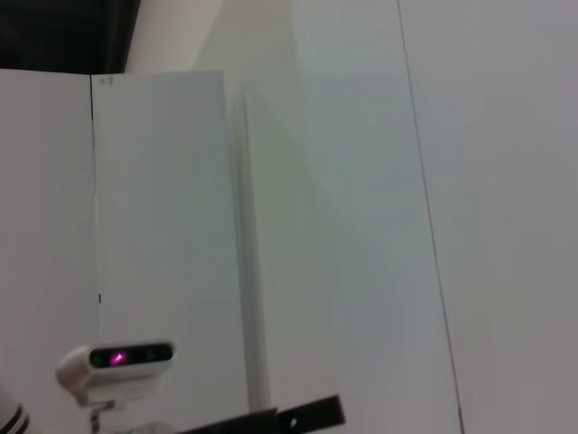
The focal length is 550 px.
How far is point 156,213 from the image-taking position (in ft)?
3.796

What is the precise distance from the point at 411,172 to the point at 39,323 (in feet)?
2.604

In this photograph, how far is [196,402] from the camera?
1.127m

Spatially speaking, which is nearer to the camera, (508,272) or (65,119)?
(508,272)

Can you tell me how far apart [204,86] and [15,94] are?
0.383 m

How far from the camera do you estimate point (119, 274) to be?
3.696ft

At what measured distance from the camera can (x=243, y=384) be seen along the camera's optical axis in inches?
45.44

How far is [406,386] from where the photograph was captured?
0.762 meters

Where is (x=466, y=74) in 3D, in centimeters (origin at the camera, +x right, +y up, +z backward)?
(19.7, 16.6, -63.4)

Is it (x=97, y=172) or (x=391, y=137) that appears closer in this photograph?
(x=391, y=137)

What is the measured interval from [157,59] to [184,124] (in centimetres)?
99.7

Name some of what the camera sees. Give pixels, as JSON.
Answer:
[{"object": "purple light", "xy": [116, 357]}]

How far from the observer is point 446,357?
68.6 centimetres

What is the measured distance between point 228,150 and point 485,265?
723 mm

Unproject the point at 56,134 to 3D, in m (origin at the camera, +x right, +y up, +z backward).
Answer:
(-0.491, 0.173, -1.136)

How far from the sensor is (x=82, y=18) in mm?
2961

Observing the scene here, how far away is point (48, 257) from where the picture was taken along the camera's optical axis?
110.3 cm

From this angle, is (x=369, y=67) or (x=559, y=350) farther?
(x=369, y=67)
